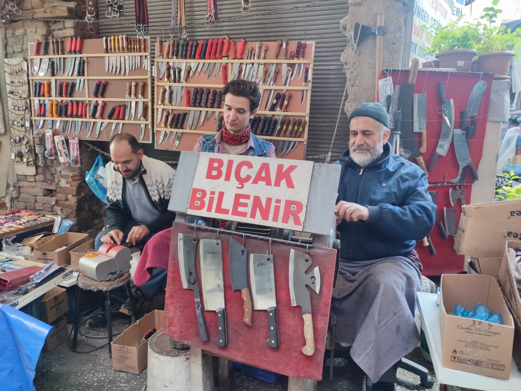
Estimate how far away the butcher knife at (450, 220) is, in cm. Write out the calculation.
Edge pixels: (449, 207), (452, 236)
Actual span across the line of sight ~ 17.8 cm
Span in the image = sqrt((452 - 449)**2 + (236 - 207)**2) = 29 px
Focal length ~ 380 px
Depth = focal length * actual span / span in the image = 380 * 17.8 / 29 = 233.2 cm
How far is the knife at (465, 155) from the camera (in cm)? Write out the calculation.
Edge pixels: (461, 129), (458, 183)
Actual span across the line of sight ~ 31.9 cm
Span in the image = sqrt((461 - 458)**2 + (183 - 129)**2) = 54 px
Depth = focal length * actual span / span in the image = 380 * 31.9 / 54 = 224.5 cm
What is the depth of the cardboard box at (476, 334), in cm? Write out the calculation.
Edge pixels: (477, 275), (477, 374)
Actual span across the line of sight ~ 31.4 cm
Span in the image = 374 - 275 = 99 px
Depth = focal length * actual span / span in the image = 380 * 31.4 / 99 = 120.5 cm
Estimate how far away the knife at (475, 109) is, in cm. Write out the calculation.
Edge pixels: (481, 80), (467, 139)
Actual span across the line of sight ~ 35.0 cm
Span in the image = sqrt((481 - 467)**2 + (139 - 80)**2) = 61 px
Depth = focal length * actual span / span in the image = 380 * 35.0 / 61 = 218.0 cm
